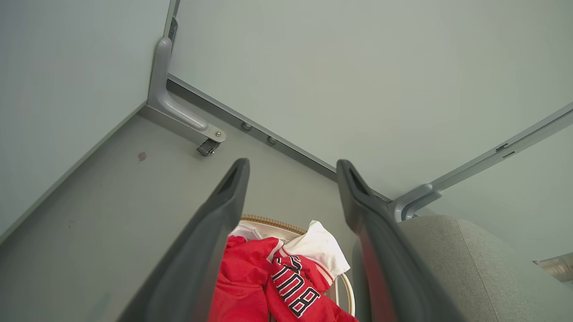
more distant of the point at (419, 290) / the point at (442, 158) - The point at (442, 158)
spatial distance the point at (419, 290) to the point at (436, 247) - 575 millimetres
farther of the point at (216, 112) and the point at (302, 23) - The point at (216, 112)
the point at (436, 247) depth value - 499 millimetres
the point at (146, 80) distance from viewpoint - 466 millimetres
